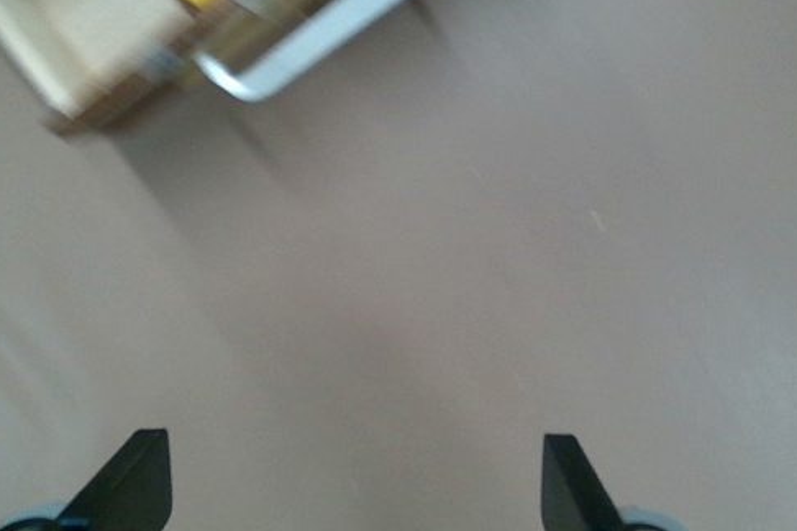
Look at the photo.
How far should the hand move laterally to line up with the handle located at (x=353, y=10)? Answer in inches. left by 0.6
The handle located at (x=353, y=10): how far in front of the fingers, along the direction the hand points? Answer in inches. 7.8
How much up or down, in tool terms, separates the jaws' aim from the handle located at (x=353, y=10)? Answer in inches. up by 5.9
